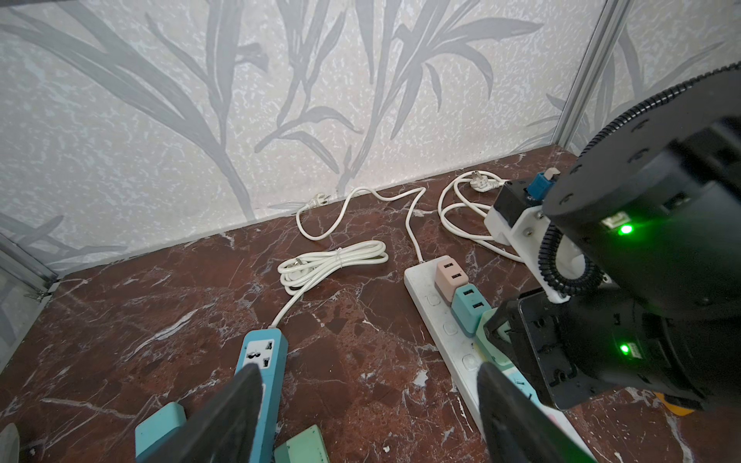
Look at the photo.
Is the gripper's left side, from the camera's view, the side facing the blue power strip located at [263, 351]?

yes

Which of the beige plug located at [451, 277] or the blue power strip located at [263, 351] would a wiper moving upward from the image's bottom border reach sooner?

the blue power strip

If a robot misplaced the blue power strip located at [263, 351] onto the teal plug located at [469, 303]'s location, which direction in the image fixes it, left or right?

left

